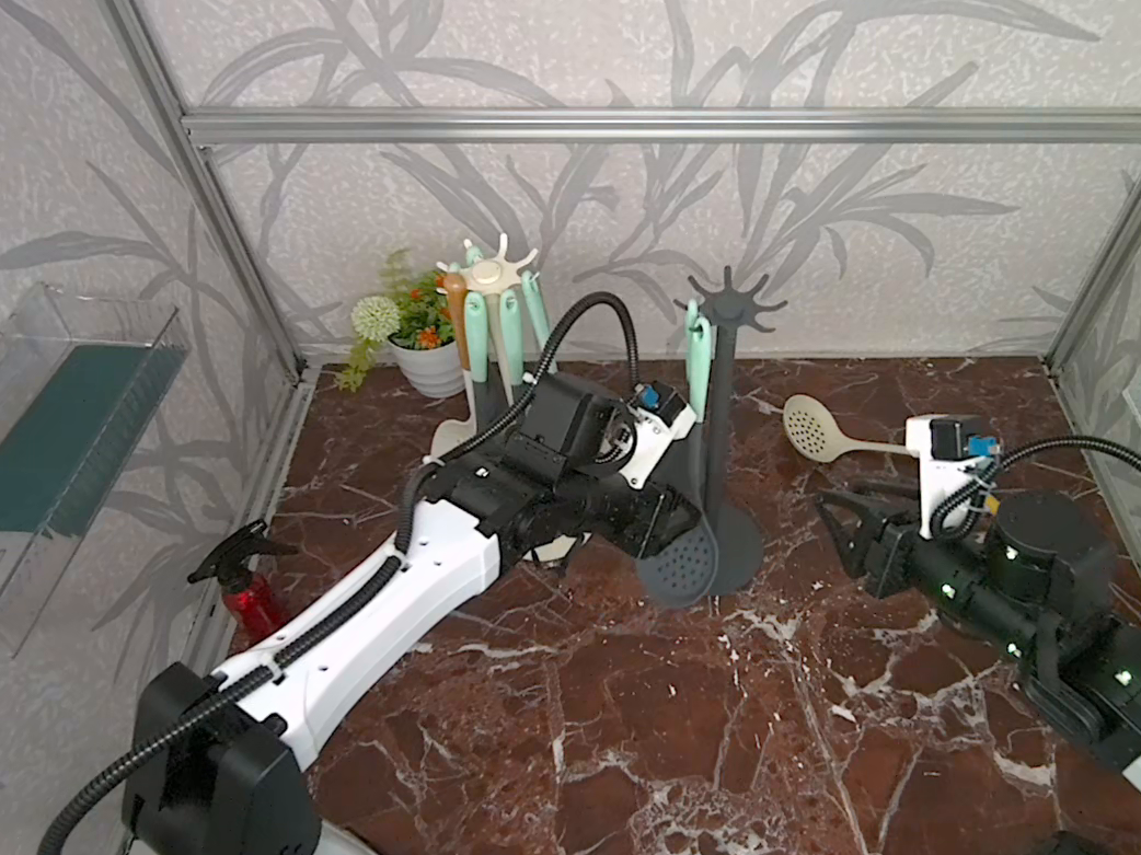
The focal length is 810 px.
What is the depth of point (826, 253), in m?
1.137
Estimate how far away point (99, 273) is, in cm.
84.8
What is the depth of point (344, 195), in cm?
104.9
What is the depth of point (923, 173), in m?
1.035
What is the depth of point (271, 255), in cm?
111.7
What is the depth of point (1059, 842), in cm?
68.6
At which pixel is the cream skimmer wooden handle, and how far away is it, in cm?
(457, 284), 72.7 cm
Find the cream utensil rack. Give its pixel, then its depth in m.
(495, 275), 0.743 m
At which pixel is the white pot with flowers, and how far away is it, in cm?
(423, 355), 109.7 cm
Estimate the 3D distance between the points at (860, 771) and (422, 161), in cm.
87.7
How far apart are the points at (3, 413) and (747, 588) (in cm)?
77.5
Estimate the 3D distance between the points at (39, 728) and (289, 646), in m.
0.512
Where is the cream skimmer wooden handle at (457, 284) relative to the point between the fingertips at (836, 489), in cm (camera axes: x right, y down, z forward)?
-33.6, -18.4, 2.4
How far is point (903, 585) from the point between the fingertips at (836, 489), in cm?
10.3
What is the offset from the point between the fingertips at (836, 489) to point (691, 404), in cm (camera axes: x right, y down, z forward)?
-12.4, -7.5, 3.1
